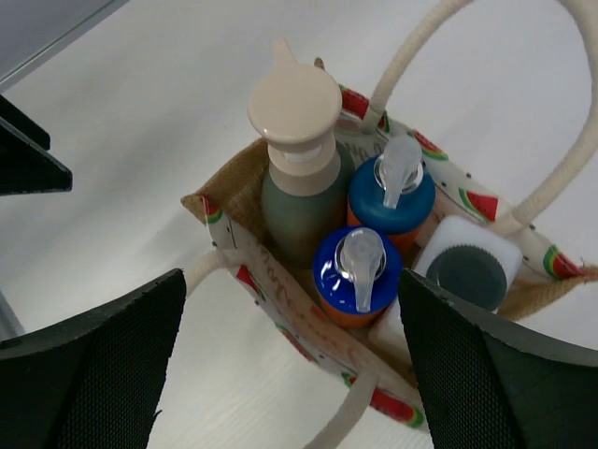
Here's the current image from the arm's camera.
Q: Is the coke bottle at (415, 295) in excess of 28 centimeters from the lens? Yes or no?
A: The camera can't see the coke bottle from here.
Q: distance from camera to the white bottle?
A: Roughly 17.4 centimeters from the viewpoint.
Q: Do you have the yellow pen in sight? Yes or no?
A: No.
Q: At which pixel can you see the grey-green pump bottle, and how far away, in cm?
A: (294, 201), 24.0 centimeters
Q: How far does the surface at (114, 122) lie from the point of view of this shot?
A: 44.7 centimeters.
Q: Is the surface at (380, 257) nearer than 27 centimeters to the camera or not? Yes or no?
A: Yes.
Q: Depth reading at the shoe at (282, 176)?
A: I don't see any shoe in this image.
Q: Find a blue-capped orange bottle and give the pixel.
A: (357, 271)
